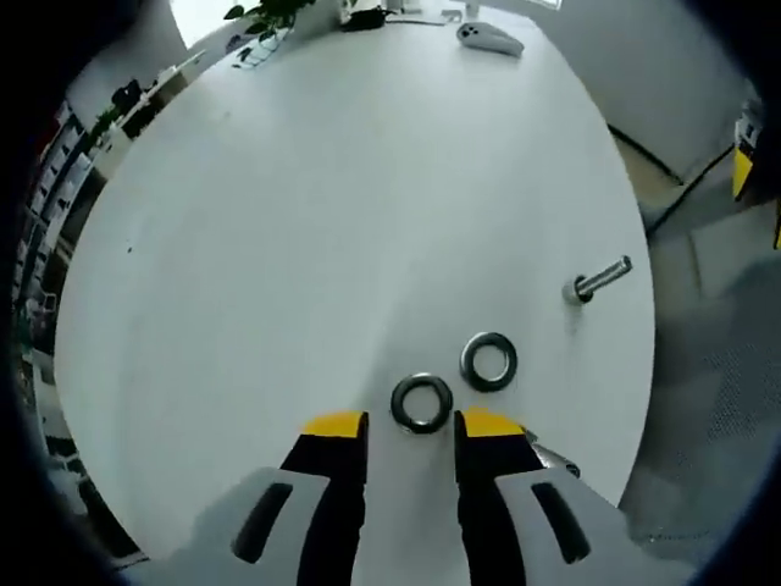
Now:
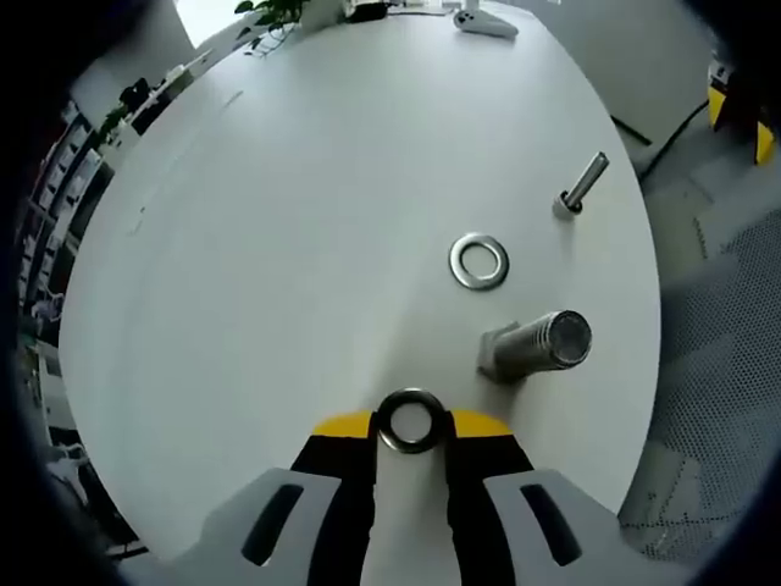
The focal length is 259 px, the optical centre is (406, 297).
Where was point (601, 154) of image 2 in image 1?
[624, 260]
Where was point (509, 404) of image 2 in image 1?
hidden
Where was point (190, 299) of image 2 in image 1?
[195, 376]
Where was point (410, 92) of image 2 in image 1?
[414, 131]
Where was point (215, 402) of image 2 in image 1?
[238, 477]
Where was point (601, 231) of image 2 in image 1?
[606, 308]
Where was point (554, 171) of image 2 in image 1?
[567, 240]
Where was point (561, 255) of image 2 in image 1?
[566, 343]
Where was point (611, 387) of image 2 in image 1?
[596, 455]
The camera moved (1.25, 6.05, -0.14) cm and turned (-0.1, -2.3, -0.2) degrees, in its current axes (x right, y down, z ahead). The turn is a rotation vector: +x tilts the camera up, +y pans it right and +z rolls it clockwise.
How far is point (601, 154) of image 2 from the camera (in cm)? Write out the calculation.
Match in image 1: (624, 260)
Lens distortion: too large to triangulate
Depth by eye ≈ 9.7 cm
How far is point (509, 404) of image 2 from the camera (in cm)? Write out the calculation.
Match in image 1: hidden, so can't triangulate
Depth by eye ≈ 12.7 cm
